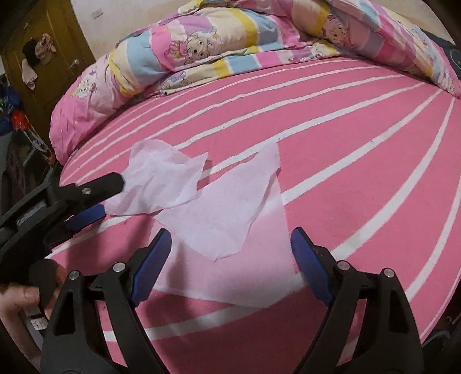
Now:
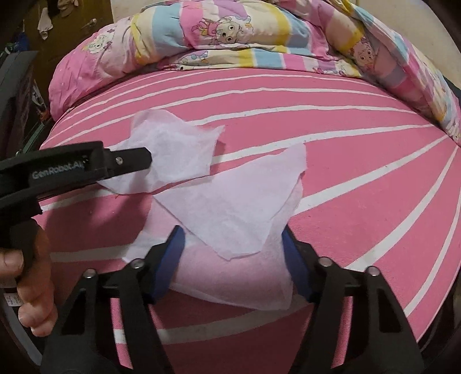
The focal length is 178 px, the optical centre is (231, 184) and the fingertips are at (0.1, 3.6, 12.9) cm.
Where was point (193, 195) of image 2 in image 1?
[183, 210]
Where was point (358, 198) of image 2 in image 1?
[340, 181]
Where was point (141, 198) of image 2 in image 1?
[144, 220]
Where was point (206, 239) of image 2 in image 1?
[194, 245]
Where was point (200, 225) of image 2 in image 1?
[189, 235]
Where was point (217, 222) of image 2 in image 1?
[203, 230]
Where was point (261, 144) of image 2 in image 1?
[238, 153]
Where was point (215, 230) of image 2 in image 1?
[201, 237]
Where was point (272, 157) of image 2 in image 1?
[245, 164]
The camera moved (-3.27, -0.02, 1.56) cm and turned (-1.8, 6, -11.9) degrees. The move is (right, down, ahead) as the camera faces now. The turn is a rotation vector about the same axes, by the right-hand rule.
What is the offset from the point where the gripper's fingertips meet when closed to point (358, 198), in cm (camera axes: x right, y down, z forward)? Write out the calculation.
Same point in image 1: (340, 181)
Lens distortion: too large to triangulate
Estimated depth ≈ 12.4 cm
Right of the camera ≈ 11.0 cm
Down from the camera ≈ 1.2 cm
From the fingertips = (right, down, depth) − fingertips = (11.0, 1.2, 12.4) − (0.1, 3.6, 12.9) = (10.9, -2.4, -0.5) cm
Between the fingers? no
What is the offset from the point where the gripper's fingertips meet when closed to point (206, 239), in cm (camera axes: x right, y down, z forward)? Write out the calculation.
Same point in image 1: (194, 245)
Lens distortion: small
With the camera's turn undone = (194, 245) rotated by (1.8, -6, 11.9) degrees = (163, 230)
Disparity in x = 163 − 206 = -43 px
Pixels from centre = 163 − 231 = -68 px
Depth = (focal length × move right − pixels from centre × move ahead) / disparity = (178 × (-3.27) − (-68) × 1.56) / (-43) = (-582.06 − (-106.08)) / (-43) = -475.98 / (-43) = 11.1 cm
Right of the camera ≈ -1.6 cm
Down from the camera ≈ 3.6 cm
From the fingertips = (right, down, depth) − fingertips = (-1.6, 3.6, 11.1) − (0.1, 3.6, 12.9) = (-1.7, 0.0, -1.8) cm
Between the fingers? yes
